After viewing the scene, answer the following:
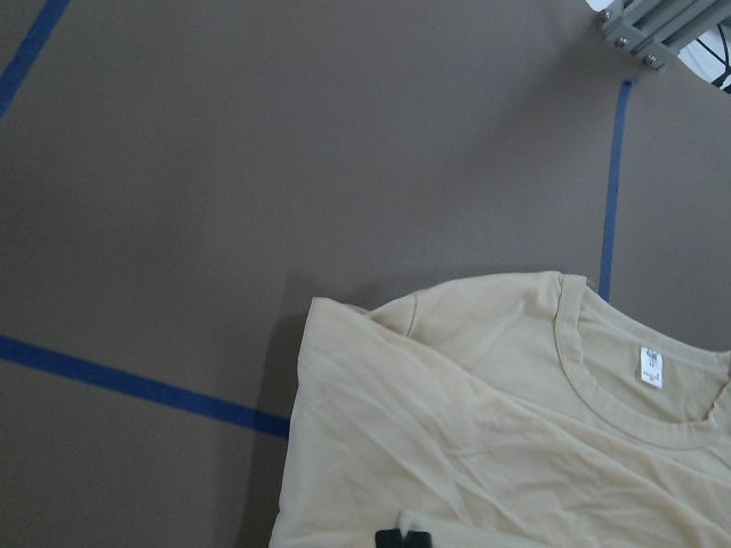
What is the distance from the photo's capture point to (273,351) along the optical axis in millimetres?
295

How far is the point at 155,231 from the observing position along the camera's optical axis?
0.289m

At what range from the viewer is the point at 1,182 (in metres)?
0.268

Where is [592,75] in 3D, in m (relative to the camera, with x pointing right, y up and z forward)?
(0.190, 0.169, 0.446)

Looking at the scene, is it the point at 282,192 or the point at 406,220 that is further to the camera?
the point at 406,220

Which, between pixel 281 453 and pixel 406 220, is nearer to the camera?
pixel 281 453

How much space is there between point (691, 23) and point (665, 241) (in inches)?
6.89

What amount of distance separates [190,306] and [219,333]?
0.022 m

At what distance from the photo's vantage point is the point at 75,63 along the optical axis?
0.296m

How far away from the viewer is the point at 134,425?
0.261m

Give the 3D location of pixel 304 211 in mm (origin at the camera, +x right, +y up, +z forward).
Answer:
(-37, 40, 323)

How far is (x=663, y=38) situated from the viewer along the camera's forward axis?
0.441 metres

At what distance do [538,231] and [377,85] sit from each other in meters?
0.154

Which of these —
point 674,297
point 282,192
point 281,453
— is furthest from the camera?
point 674,297

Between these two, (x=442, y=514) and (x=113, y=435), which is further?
(x=442, y=514)

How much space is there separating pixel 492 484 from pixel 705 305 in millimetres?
249

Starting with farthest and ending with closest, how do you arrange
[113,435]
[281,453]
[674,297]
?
[674,297] → [281,453] → [113,435]

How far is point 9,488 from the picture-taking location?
0.237 m

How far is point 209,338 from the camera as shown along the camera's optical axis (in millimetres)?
285

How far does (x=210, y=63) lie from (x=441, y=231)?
0.588ft

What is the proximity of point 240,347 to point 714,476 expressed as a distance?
13.26 inches

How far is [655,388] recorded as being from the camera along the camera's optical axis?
0.378 m

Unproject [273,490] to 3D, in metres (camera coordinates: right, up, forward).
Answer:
(-0.048, -0.111, 0.277)
